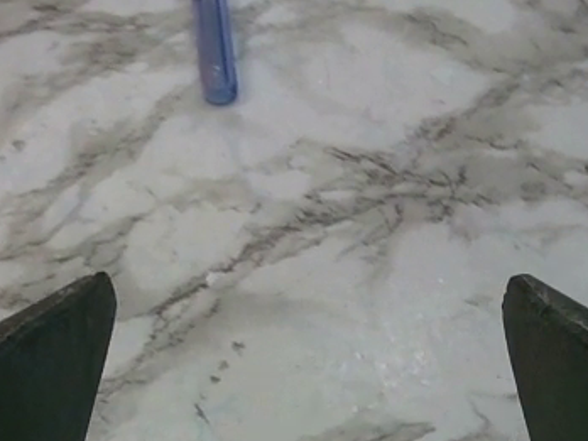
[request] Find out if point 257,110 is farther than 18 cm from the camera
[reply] Yes
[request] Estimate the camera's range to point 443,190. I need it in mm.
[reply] Around 356 mm
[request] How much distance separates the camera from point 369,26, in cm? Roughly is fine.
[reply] Around 39 cm
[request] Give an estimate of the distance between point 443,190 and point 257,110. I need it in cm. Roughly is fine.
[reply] Around 11 cm
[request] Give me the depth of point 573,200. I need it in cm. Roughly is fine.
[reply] Around 35 cm
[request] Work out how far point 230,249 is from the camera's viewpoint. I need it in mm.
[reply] Around 346 mm
